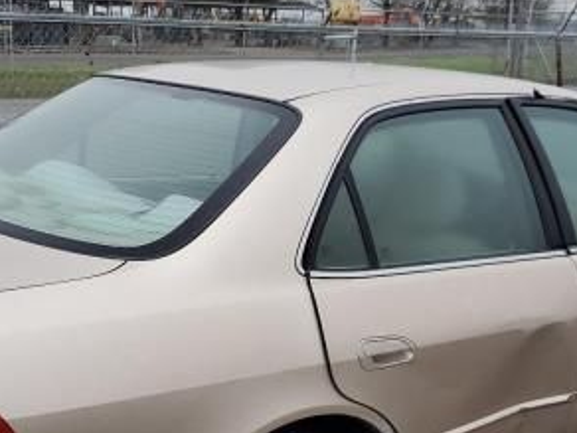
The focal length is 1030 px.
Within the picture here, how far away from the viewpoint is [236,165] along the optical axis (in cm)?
283

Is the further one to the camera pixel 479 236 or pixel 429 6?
pixel 429 6

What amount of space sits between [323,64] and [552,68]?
17465 millimetres

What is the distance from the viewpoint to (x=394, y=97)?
10.4 feet

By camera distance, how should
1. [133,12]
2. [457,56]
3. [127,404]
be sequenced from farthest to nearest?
1. [133,12]
2. [457,56]
3. [127,404]

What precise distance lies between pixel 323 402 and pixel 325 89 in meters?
1.00

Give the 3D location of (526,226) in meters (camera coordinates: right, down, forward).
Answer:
(0.77, 0.03, 3.33)

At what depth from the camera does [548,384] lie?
10.7 feet

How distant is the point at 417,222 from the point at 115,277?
102 centimetres

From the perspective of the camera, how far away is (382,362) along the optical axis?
108 inches

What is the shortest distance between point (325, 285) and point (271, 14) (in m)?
36.1

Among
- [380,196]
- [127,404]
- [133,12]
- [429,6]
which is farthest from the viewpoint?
[429,6]

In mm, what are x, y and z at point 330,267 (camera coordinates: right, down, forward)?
(113, 138, 2755)

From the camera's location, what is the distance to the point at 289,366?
2.55 metres

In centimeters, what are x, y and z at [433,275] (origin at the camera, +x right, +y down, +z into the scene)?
(42, 17, 296)

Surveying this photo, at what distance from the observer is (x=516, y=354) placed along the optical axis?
312 cm

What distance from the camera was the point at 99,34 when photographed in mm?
10569

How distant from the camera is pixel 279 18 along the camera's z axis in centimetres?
3590

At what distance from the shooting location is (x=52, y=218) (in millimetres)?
2796

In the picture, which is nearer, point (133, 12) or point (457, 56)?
point (457, 56)

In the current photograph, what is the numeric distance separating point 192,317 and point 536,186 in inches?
57.5

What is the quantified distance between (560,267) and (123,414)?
64.6 inches

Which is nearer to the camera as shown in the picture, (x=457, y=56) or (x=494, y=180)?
(x=494, y=180)
